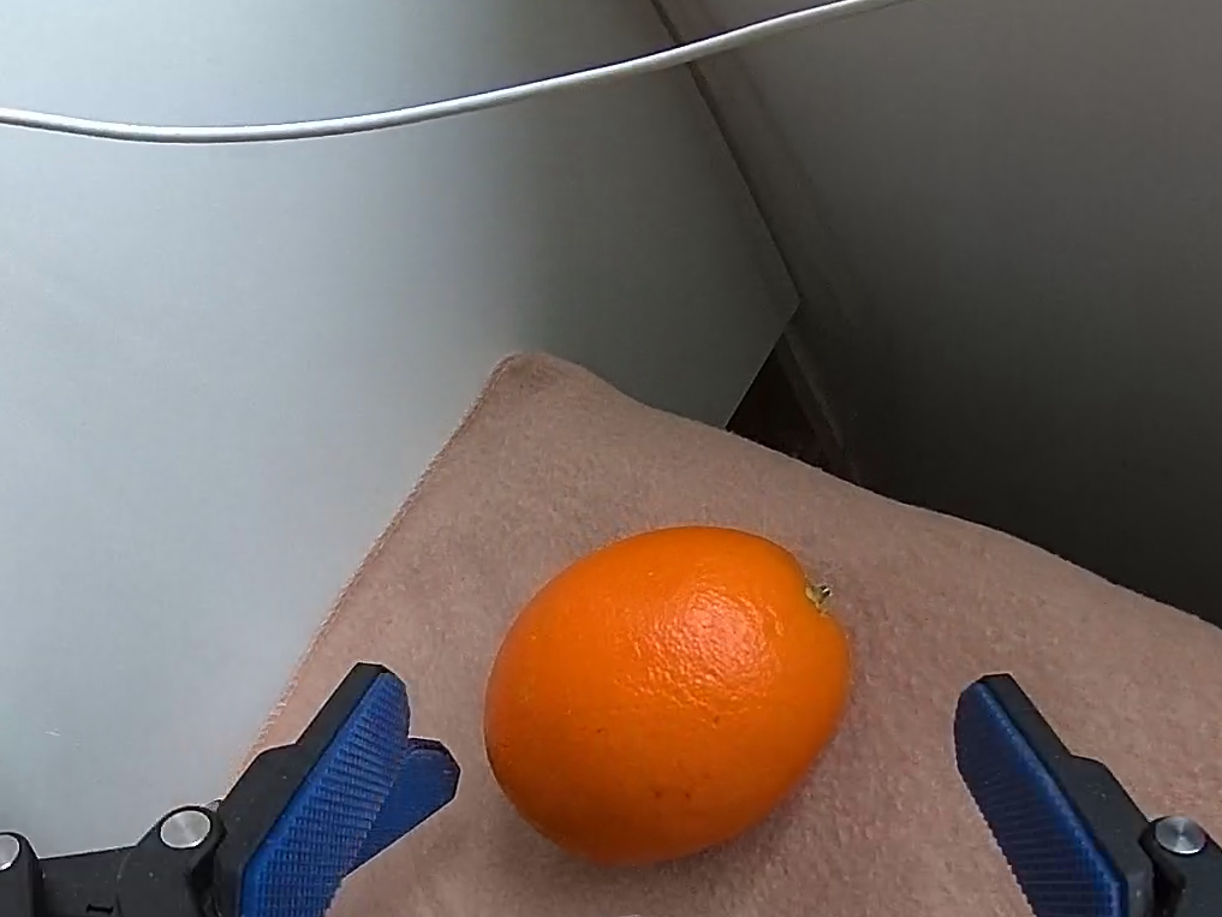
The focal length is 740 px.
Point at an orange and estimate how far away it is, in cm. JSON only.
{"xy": [667, 690], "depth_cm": 11.9}
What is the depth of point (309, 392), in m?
0.199
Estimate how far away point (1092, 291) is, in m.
0.236
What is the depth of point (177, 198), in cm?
14.9
